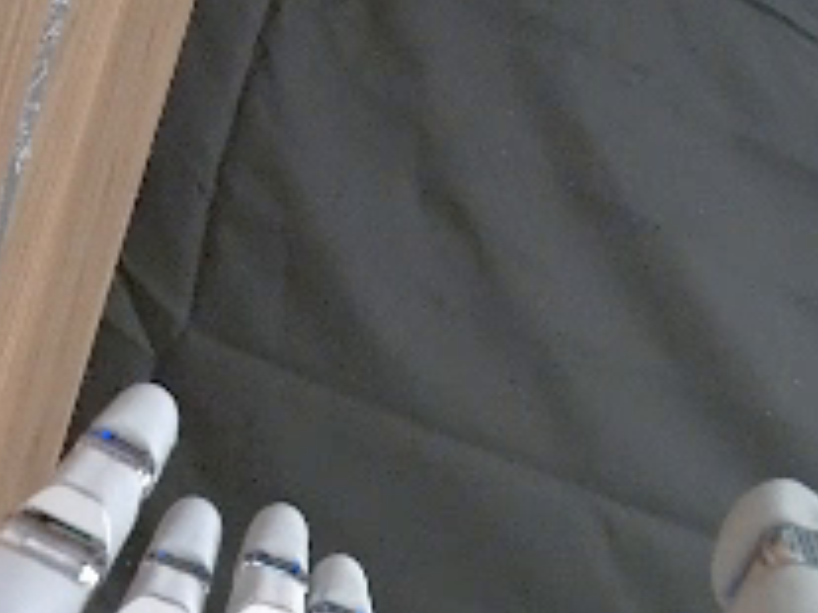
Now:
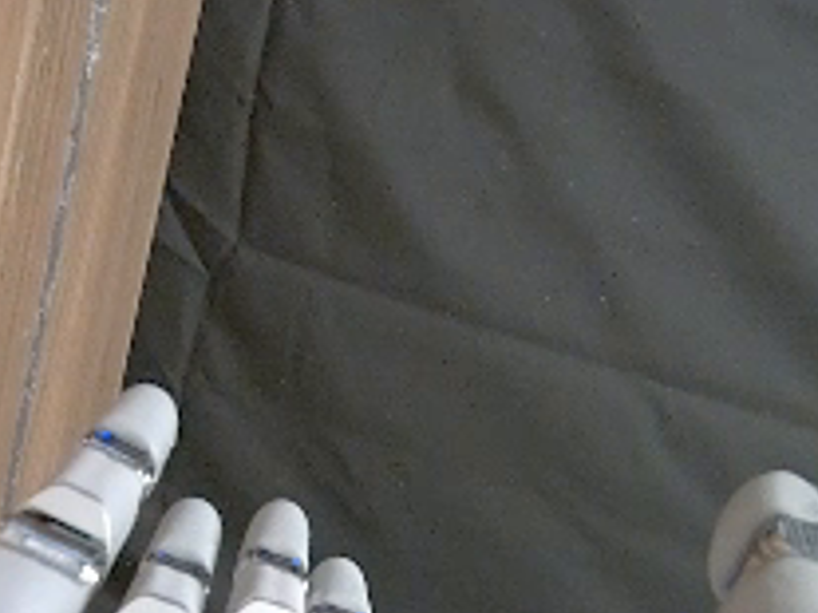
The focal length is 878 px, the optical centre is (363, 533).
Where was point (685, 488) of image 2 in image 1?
[631, 604]
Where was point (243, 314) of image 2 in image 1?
[190, 399]
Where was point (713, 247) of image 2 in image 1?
[669, 368]
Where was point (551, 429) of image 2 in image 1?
[498, 537]
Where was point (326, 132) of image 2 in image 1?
[286, 226]
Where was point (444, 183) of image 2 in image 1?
[403, 285]
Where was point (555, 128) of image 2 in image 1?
[516, 240]
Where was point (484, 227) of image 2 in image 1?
[440, 331]
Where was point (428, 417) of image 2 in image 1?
[374, 516]
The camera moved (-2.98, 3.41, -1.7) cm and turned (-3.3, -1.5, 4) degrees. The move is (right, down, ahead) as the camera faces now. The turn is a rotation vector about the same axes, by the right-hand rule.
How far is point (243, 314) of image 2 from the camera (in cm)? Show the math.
Same point in image 1: (190, 399)
Lens distortion: small, but non-square pixels can throw off triangulation
Depth by eye ≈ 69.9 cm
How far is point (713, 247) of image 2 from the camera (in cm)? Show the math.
Same point in image 1: (669, 368)
Lens distortion: small, but non-square pixels can throw off triangulation
Depth by eye ≈ 73.9 cm
